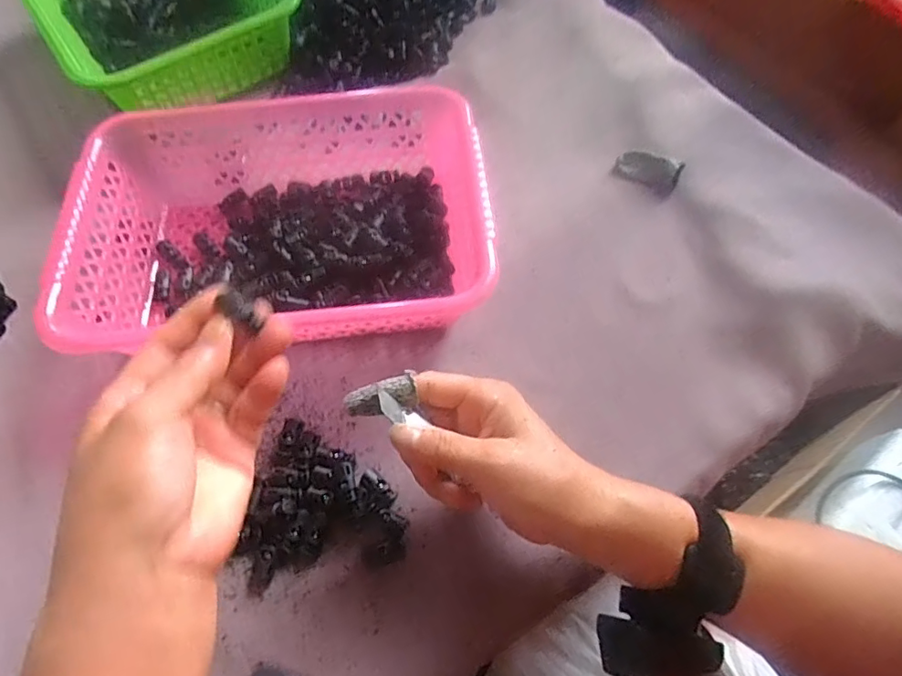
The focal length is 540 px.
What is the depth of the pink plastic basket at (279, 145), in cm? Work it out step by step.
Endpoints: (46, 258), (495, 214)
Real size ≈ 36.3 cm
Size in pixels = √((495 - 46)² + (258 - 214)²) = 451 px
Distance = focal length × real size / size in pixels = 540 × 36.3 / 451 = 43.5 cm
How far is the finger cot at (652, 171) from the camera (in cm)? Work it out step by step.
Endpoints: (618, 156), (677, 184)
Real size ≈ 6.0 cm
Size in pixels = √((677 - 618)² + (184 - 156)²) = 65 px
Distance = focal length × real size / size in pixels = 540 × 6.0 / 65 = 49.8 cm
